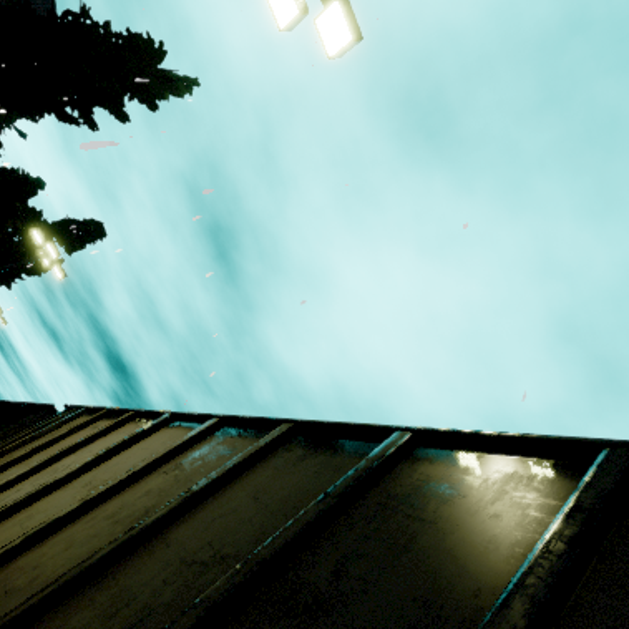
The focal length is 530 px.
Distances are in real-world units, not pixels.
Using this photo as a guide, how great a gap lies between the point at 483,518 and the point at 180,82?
2234cm

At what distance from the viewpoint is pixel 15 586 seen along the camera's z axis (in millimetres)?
3244

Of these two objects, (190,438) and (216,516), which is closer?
(216,516)

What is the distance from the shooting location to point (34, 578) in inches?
128

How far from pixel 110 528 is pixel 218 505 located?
852mm

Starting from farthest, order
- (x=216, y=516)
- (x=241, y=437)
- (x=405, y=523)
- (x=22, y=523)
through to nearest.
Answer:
(x=22, y=523)
(x=241, y=437)
(x=216, y=516)
(x=405, y=523)

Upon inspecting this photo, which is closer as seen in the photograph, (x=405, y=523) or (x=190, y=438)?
(x=405, y=523)

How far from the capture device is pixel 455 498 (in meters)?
2.06

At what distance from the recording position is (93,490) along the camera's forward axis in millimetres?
4416

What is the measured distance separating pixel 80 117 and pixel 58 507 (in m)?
19.1

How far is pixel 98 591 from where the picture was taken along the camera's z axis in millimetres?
2717

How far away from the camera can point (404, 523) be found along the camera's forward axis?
207 cm

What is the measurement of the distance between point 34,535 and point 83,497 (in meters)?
0.60

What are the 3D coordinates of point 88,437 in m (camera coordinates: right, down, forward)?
(-2.39, 1.37, 6.17)

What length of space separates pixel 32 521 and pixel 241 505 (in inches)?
89.1

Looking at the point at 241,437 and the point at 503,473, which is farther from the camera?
the point at 241,437

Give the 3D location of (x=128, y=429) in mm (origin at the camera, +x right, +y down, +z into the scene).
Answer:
(-1953, 1272, 6090)

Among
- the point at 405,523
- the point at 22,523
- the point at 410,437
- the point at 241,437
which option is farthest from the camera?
the point at 22,523

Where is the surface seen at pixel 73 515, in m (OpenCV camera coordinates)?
(-1.62, 1.40, 3.90)

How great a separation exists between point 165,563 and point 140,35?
2140cm

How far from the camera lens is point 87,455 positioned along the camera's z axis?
18.7 ft

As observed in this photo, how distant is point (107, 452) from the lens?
5.15m

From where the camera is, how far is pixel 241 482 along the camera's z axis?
3244mm
